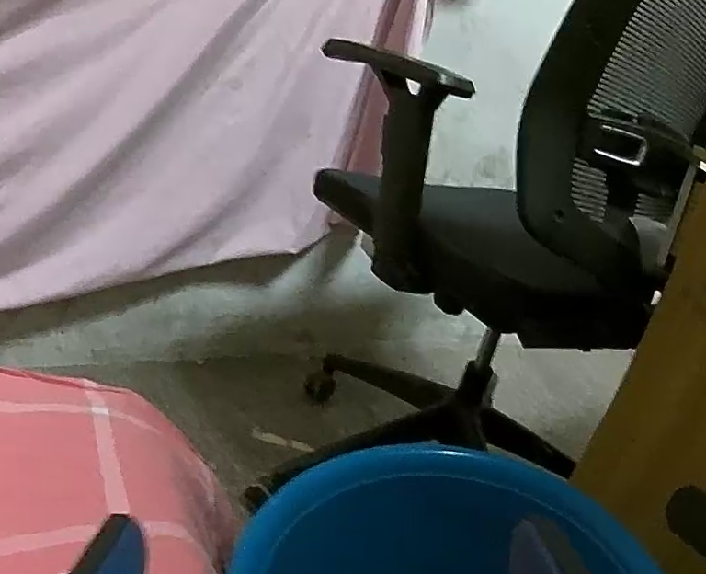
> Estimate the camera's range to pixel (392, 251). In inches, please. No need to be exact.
The depth is 26 inches.
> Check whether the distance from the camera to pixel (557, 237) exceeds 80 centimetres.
no
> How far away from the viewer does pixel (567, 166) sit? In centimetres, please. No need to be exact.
Estimated at 54 centimetres.
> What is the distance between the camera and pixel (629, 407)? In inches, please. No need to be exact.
It's 24 inches away.
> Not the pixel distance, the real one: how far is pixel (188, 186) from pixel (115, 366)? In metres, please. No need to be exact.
0.41 metres
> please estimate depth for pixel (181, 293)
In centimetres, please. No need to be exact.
It's roughly 109 centimetres from the lens.
